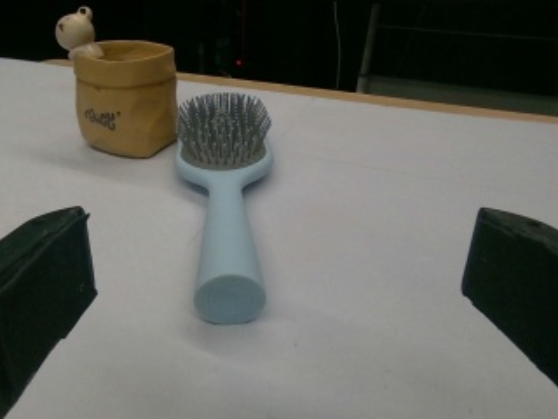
Of the point at (407, 222) and the point at (180, 330), the more remote from the camera is the point at (407, 222).
Measured in 3D, the distance from the point at (407, 222) to the point at (468, 166) is 0.102 m.
Checking the point at (54, 77) against the point at (189, 123), the one with less depth is the point at (189, 123).
The camera sees the point at (323, 329) at a depth of 0.170 m.
